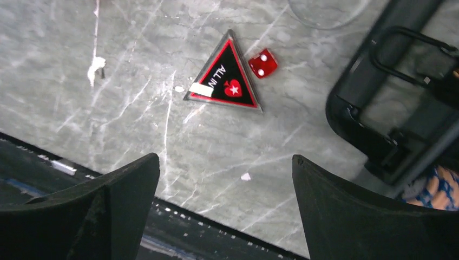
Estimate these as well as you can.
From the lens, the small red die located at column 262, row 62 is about 0.18 metres away.
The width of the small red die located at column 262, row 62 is 0.02 metres.
